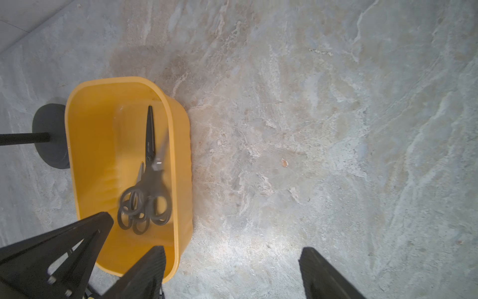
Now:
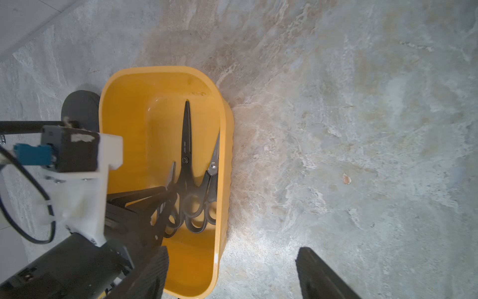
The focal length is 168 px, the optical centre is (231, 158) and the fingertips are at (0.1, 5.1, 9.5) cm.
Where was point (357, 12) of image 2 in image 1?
[276, 27]
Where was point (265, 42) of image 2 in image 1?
[209, 53]
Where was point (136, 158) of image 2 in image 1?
[106, 162]
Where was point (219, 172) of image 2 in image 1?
[171, 168]
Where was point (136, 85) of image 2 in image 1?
[97, 95]
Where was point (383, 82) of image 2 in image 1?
[301, 81]
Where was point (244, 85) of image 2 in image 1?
[196, 89]
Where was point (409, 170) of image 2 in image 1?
[329, 150]
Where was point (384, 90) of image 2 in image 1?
[303, 87]
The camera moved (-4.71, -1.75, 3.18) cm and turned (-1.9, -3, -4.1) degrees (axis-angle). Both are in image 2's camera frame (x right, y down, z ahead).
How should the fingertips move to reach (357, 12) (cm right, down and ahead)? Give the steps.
In image 1: (276, 27)
Lens distortion: small
With the camera's turn undone = (276, 27) rotated by (1.9, 3, 4.1) degrees = (297, 19)
Shift in x = 297 - 357 = -60 px
Pixels from centre = 297 - 231 = 66 px
Depth = (focal length · move right - pixels from centre · move ahead) / shift = (168 · (-4.71) - 66 · 3.18) / (-60) = (-791.28 - 209.88) / (-60) = -1001.16 / (-60) = 16.7 cm
Right of the camera ≈ 12.5 cm
Down from the camera ≈ -13.5 cm
From the fingertips = (right, down, depth) - fingertips = (12.5, -13.5, 16.7) - (0.1, 5.1, 9.5) = (12.4, -18.6, 7.2) cm
Between the fingers? no
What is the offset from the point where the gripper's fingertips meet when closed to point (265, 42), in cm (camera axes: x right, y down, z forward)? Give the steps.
In image 1: (209, 53)
Lens distortion: small
With the camera's turn undone = (209, 53) rotated by (1.9, 3, 4.1) degrees = (225, 45)
Shift in x = 225 - 265 = -40 px
Pixels from centre = 225 - 231 = -6 px
Depth = (focal length · move right - pixels from centre · move ahead) / shift = (168 · (-4.71) - (-6) · 3.18) / (-40) = (-791.28 - (-19.08)) / (-40) = -772.2 / (-40) = 19.3 cm
Right of the camera ≈ 3.8 cm
Down from the camera ≈ -12.4 cm
From the fingertips = (right, down, depth) - fingertips = (3.8, -12.4, 19.3) - (0.1, 5.1, 9.5) = (3.7, -17.5, 9.8) cm
Between the fingers? no
